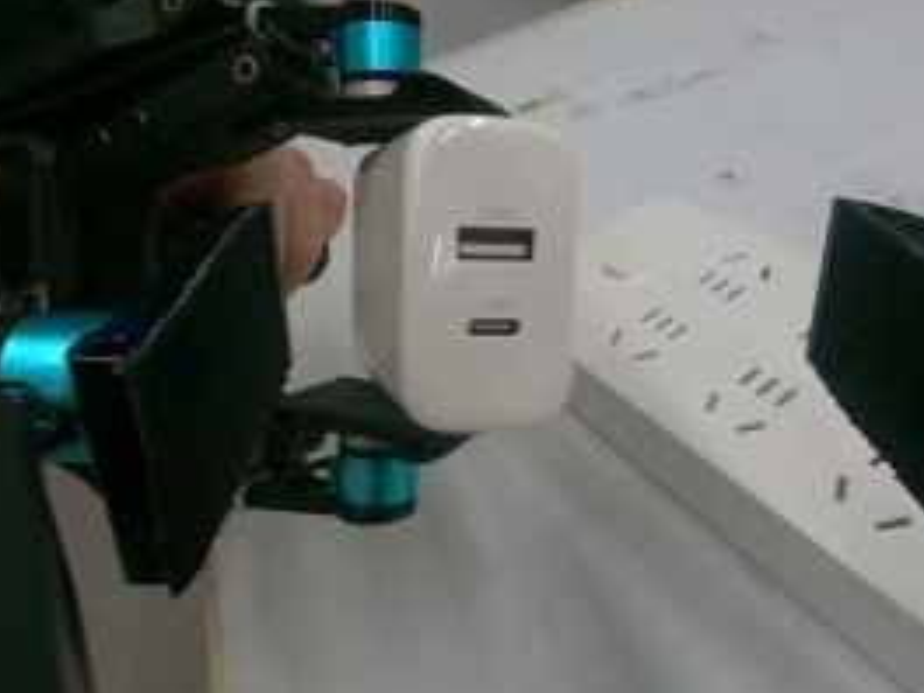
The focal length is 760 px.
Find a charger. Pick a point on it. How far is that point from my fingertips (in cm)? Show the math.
Where the fingertips would meet: pixel (550, 333), depth ≈ 11.2 cm
Charger: pixel (467, 271), depth ≈ 11.1 cm
Forward = object depth − fingertip depth = 11.1 − 11.2 = -0.1 cm
Right of the fingertips ≈ -1.2 cm
Down from the fingertips ≈ -0.9 cm
Straight-line distance = √(forward² + right² + down²) = √((-0.1)² + (-1.2)² + (-0.9)²) = 1.5 cm
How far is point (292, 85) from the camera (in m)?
0.140
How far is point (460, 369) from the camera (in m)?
0.112
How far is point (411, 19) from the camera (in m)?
0.136
